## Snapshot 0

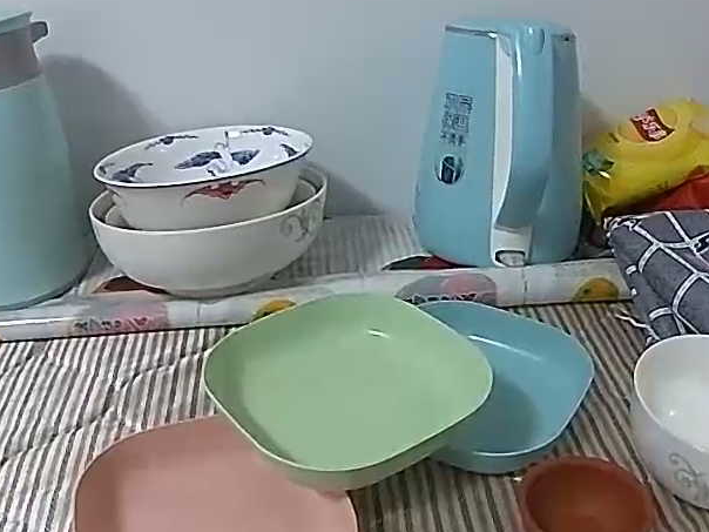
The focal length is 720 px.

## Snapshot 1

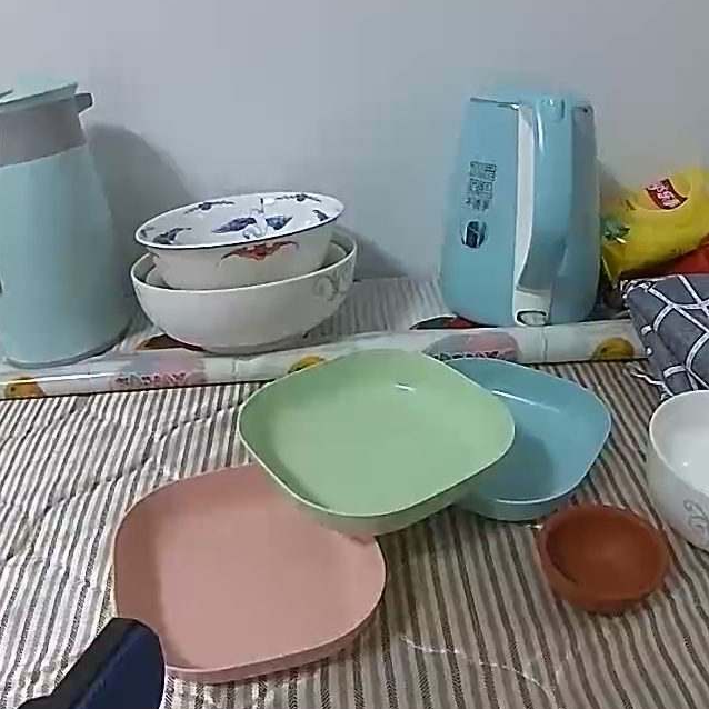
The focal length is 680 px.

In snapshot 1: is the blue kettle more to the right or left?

right

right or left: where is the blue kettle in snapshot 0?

right

